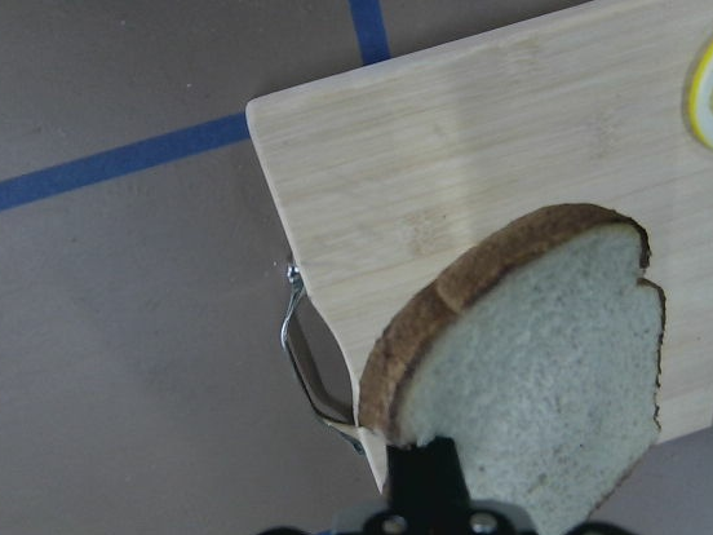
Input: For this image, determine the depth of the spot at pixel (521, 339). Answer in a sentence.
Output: The camera is separated from the spot at pixel (521, 339) by 20.9 cm.
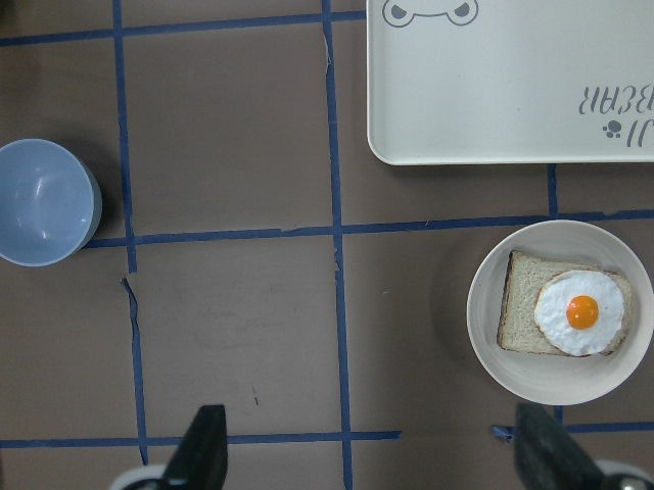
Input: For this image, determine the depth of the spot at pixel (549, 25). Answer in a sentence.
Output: The camera is separated from the spot at pixel (549, 25) by 51.6 cm.
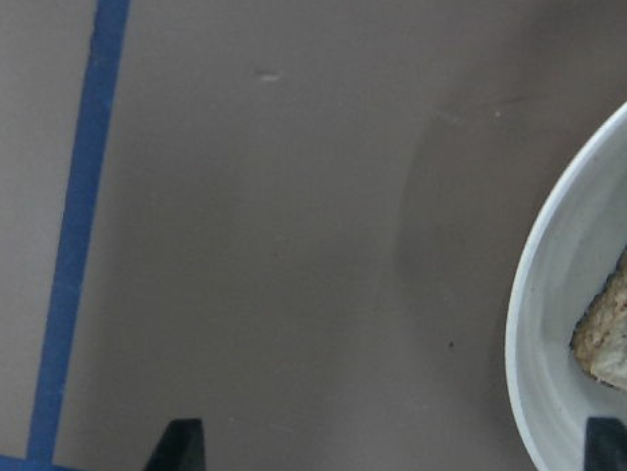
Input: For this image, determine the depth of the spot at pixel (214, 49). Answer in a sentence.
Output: The camera is separated from the spot at pixel (214, 49) by 17.2 cm.
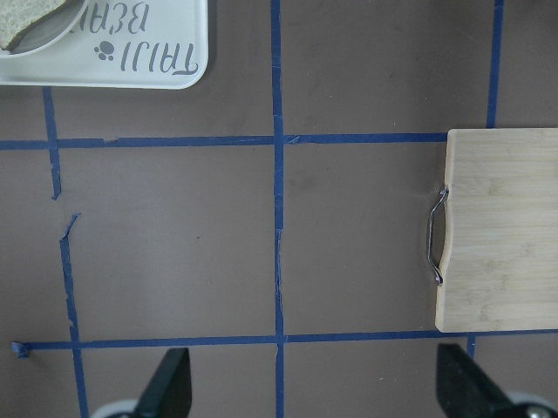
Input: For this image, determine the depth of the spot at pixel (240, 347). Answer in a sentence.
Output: The camera is separated from the spot at pixel (240, 347) by 48.9 cm.
